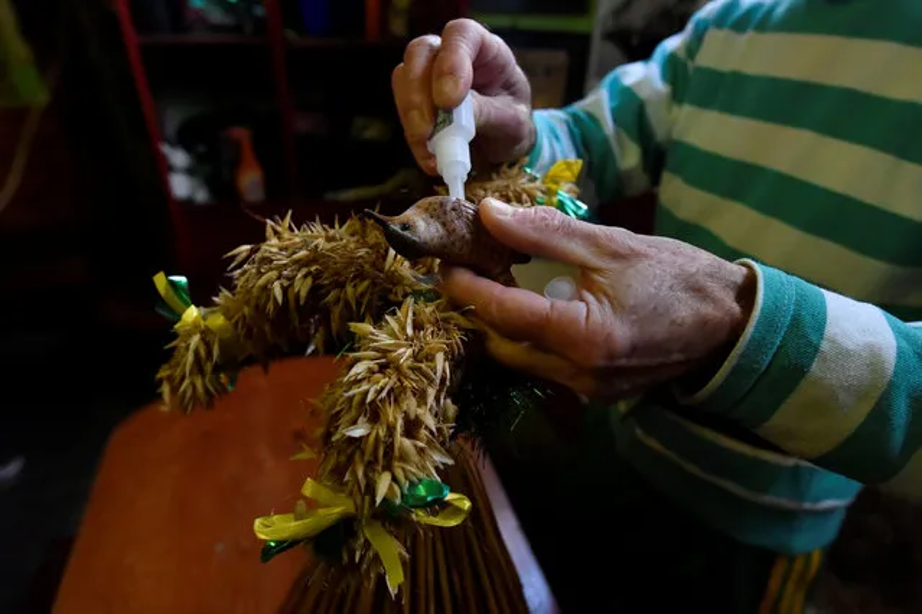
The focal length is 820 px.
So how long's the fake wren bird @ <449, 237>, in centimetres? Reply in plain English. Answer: A ruler laid along the fake wren bird @ <449, 237> would read about 8.9 centimetres.
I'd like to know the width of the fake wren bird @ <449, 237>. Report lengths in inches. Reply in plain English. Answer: The width of the fake wren bird @ <449, 237> is 1.3 inches.
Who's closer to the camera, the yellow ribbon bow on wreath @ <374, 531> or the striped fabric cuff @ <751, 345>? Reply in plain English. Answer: Of the yellow ribbon bow on wreath @ <374, 531> and the striped fabric cuff @ <751, 345>, nearest the camera position is the yellow ribbon bow on wreath.
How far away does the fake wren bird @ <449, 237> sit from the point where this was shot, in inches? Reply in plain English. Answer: The z-distance from the camera to the fake wren bird @ <449, 237> is 17.3 inches.
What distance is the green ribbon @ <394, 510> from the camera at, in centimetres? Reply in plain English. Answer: In camera coordinates, the green ribbon @ <394, 510> has a depth of 39.3 centimetres.
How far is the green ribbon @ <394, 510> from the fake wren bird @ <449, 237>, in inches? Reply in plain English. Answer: The actual distance between the green ribbon @ <394, 510> and the fake wren bird @ <449, 237> is close to 5.7 inches.
